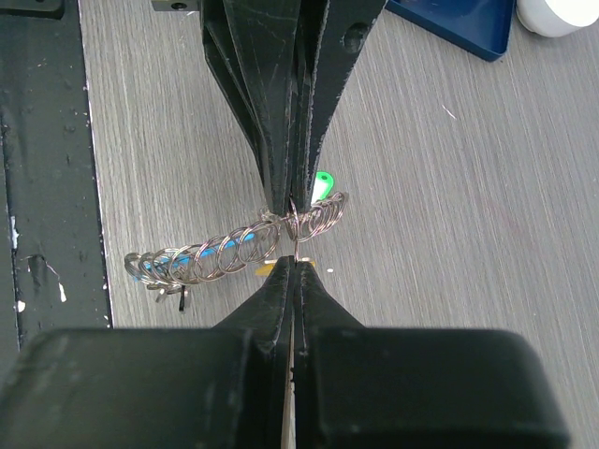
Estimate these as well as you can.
The front-to-back separation from the spot at pixel x=308, y=67 back to the spot at pixel x=516, y=223 is 314 mm.
The camera sees the spot at pixel x=193, y=239 at a depth of 313 mm.
The spot at pixel x=60, y=247 sits 281 mm from the camera.
The distance from the camera to the spot at pixel x=511, y=303 exceeds that to the spot at pixel x=239, y=39 by 307 mm.
The distance separating the spot at pixel x=193, y=239 and the spot at pixel x=239, y=39 is roughly 235 mm.
The real-world distance between the spot at pixel x=516, y=223 and the spot at pixel x=455, y=30 is approximately 244 mm.
